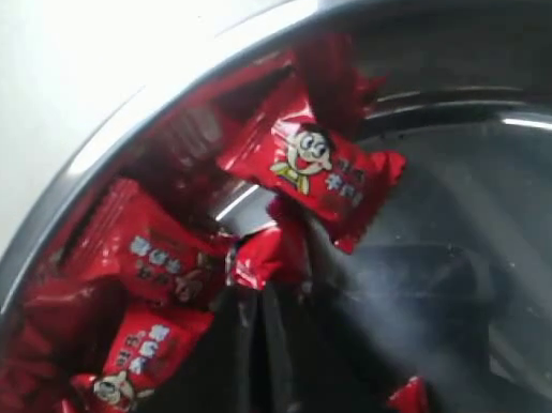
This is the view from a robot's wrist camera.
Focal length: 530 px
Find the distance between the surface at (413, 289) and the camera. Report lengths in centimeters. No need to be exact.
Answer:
13 cm
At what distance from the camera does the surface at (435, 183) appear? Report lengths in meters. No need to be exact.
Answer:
0.14 m
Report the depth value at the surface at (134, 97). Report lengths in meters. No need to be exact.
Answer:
0.12 m
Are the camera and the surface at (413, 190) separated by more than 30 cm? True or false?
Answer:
false
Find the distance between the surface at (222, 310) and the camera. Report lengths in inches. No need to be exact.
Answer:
4 in
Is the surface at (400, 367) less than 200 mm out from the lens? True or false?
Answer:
true
